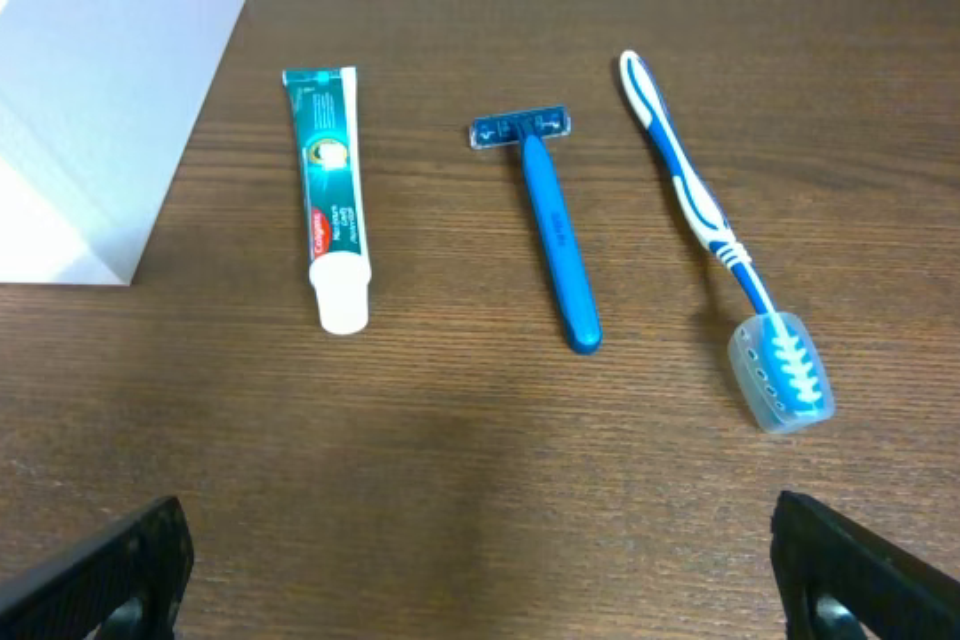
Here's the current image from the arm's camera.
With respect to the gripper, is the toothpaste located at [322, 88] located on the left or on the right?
Left

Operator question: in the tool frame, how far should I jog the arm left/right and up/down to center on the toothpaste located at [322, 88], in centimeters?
6.7 cm left, 5.8 cm up

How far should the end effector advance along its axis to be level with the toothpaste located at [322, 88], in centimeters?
21.0 cm

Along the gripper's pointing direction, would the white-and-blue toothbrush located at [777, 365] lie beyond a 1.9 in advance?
Yep

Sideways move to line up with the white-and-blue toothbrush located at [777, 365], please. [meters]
0.094 m right

